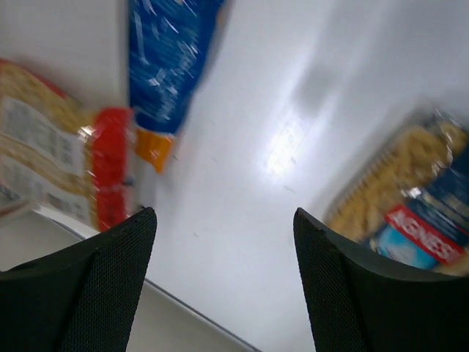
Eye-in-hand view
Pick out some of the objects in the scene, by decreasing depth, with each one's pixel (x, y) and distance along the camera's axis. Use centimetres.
1. clear pasta bag: [57, 153]; 31.0 cm
2. blue snack bag: [170, 40]; 30.2 cm
3. blue snack bag: [430, 230]; 25.0 cm
4. clear pasta bag: [429, 141]; 24.7 cm

